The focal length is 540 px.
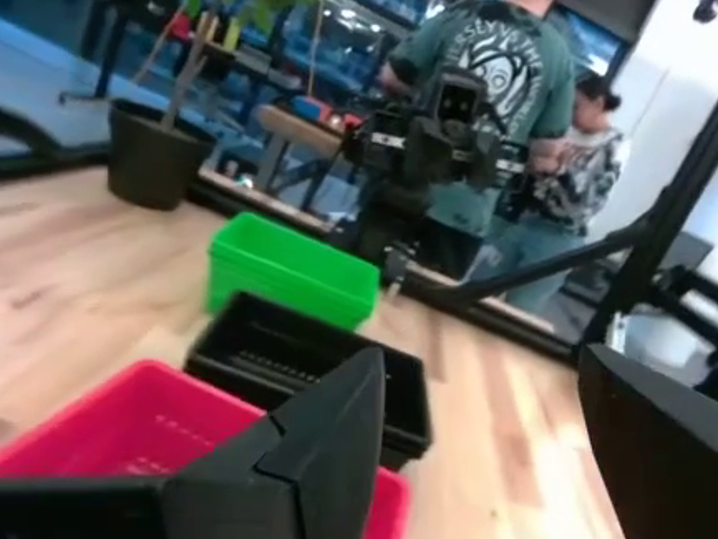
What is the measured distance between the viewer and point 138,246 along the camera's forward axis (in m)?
0.583

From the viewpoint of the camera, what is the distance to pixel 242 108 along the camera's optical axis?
431.4 centimetres

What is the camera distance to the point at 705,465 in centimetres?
5.8

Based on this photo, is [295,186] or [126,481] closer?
[126,481]

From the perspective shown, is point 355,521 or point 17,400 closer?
point 355,521

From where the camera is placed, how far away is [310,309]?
1.603 feet

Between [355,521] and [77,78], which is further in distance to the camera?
[77,78]

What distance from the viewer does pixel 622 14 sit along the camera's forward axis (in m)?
4.175

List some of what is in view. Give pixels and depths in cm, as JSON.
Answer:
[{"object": "table", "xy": [476, 430], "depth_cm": 50.4}]

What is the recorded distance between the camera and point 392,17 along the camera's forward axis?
13.530ft

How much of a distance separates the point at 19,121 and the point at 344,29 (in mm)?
3806

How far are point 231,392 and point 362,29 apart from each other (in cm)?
417.0

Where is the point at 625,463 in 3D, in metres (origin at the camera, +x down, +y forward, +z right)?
(0.030, 0.079, 0.042)

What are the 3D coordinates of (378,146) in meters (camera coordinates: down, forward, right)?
(-0.137, 0.606, 0.024)

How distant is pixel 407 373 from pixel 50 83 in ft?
14.935

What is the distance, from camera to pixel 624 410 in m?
0.079

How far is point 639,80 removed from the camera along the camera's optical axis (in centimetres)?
420.9

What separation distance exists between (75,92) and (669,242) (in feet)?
14.267
